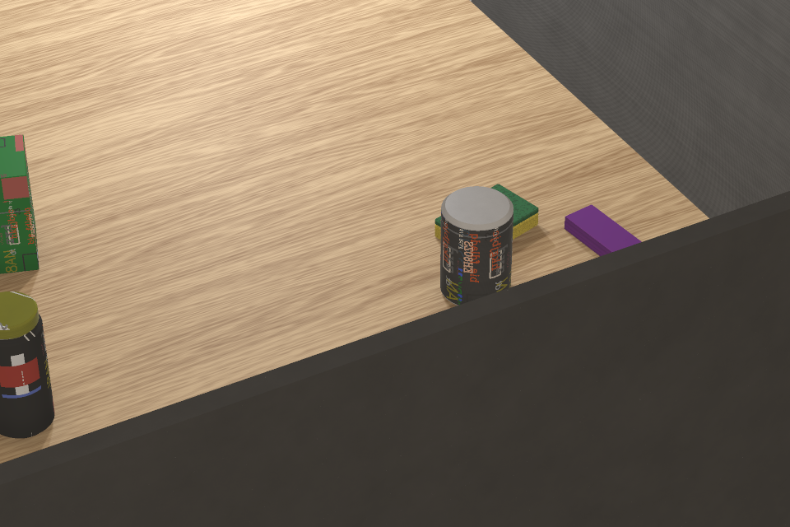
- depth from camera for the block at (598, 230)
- about 2.28 metres
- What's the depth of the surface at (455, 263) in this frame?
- about 2.18 metres
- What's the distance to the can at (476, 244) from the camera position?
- about 2.15 metres
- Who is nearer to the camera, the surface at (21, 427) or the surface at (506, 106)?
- the surface at (21, 427)
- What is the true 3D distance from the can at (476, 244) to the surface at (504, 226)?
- about 0.03 metres
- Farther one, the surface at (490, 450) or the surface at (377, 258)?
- the surface at (377, 258)
